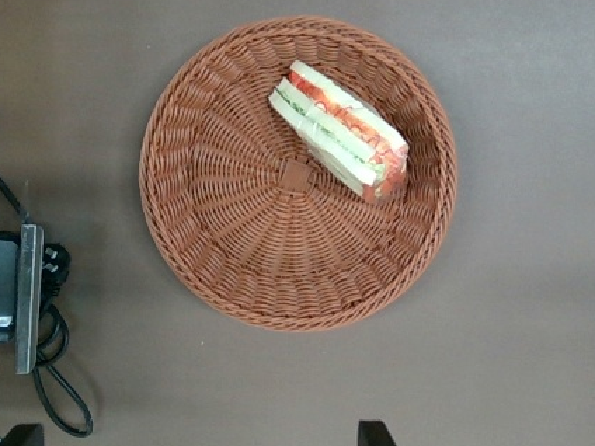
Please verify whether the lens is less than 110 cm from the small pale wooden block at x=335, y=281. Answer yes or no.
I can't spot any small pale wooden block.
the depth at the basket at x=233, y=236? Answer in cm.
Roughly 56 cm.
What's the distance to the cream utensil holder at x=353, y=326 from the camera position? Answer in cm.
I can't find the cream utensil holder in this picture.
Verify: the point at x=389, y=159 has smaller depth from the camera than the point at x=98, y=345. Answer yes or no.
Yes.
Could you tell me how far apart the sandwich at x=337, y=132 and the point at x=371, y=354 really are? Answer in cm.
Roughly 27 cm.
